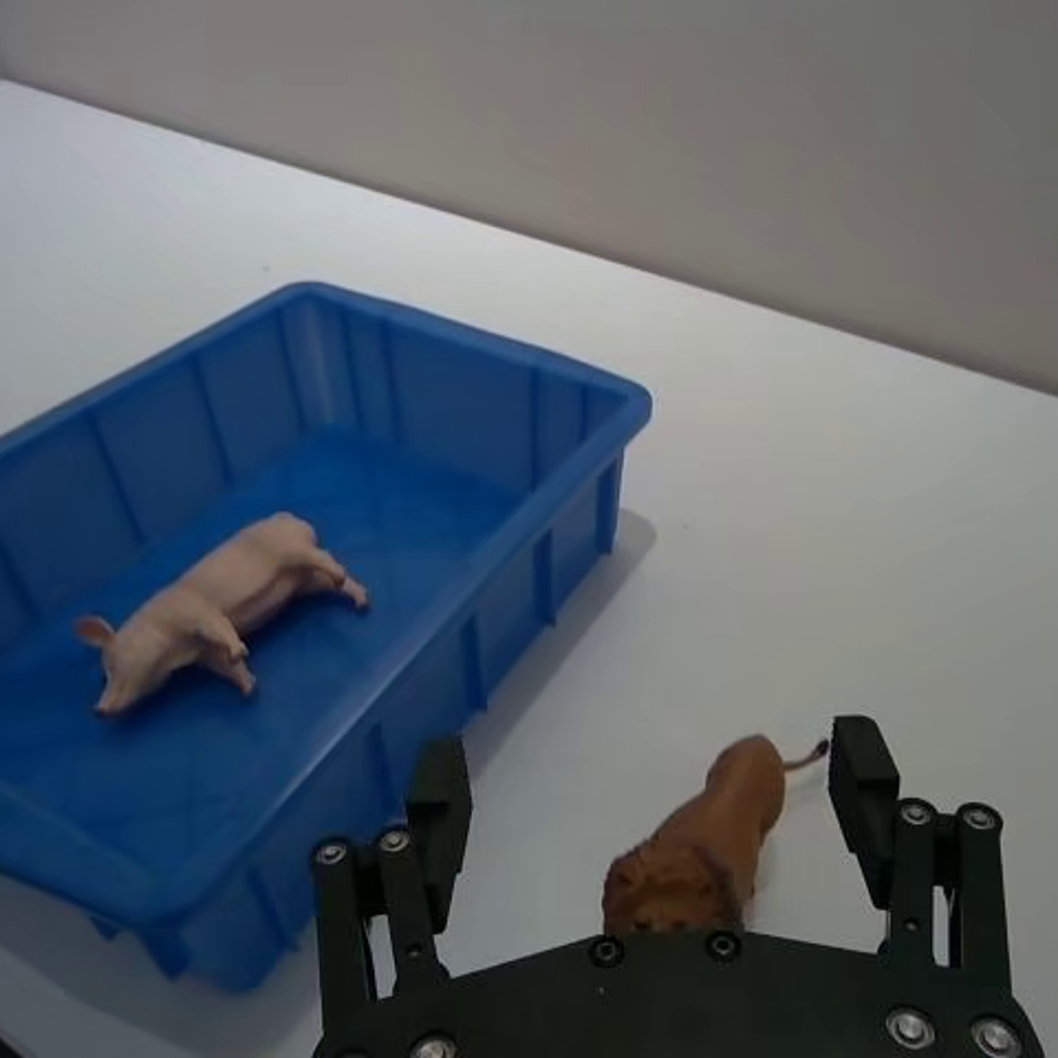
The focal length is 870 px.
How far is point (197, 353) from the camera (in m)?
0.34
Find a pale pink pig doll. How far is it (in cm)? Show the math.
Location: (272, 563)
Edges: (187, 572), (251, 688)
Apparent size = √((251 − 187)² + (688 − 572)²) = 132 px
Real size ≈ 4.7 cm
Depth = focal length × real size ÷ apparent size = 870 × 4.7 ÷ 132 = 31.0 cm
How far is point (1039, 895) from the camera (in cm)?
26.7
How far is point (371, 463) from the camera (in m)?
0.40
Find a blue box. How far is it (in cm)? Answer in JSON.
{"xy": [448, 452], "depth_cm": 39.9}
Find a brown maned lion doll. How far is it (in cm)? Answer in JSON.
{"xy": [688, 880], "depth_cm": 18.8}
